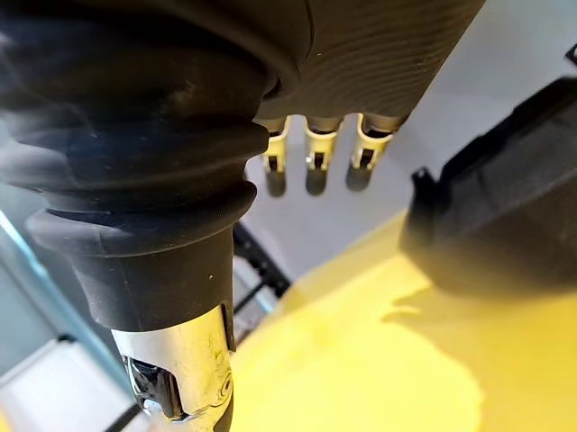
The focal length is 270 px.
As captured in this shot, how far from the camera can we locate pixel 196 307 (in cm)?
7.2

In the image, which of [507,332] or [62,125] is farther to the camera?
[507,332]

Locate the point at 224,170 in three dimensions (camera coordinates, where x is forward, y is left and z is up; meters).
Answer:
(0.062, 0.013, 0.013)

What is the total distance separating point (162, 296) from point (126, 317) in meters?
0.011

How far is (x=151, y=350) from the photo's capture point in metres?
0.072

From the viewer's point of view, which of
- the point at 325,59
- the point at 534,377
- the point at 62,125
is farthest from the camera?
the point at 534,377

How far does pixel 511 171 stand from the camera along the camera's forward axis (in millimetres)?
181

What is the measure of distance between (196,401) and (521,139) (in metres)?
0.251

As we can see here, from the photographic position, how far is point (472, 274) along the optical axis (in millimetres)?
169

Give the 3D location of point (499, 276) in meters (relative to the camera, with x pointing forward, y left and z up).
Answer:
(0.156, -0.123, -0.028)

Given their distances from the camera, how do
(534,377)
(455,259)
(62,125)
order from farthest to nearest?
(455,259) > (534,377) > (62,125)

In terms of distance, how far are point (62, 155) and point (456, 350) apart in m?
0.178

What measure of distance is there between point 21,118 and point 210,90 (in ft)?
0.106

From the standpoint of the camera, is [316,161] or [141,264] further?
[316,161]

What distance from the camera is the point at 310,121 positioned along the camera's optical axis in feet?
0.418

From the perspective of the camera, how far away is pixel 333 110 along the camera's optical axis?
3.64 inches

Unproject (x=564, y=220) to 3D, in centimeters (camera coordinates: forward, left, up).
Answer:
(13.8, -14.3, 0.4)

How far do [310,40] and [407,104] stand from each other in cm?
4.6

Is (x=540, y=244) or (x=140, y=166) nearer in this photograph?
(x=140, y=166)

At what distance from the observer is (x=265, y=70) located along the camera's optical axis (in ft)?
0.199

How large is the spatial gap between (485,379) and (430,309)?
49mm

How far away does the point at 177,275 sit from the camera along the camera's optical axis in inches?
2.60

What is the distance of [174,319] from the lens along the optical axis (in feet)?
0.232
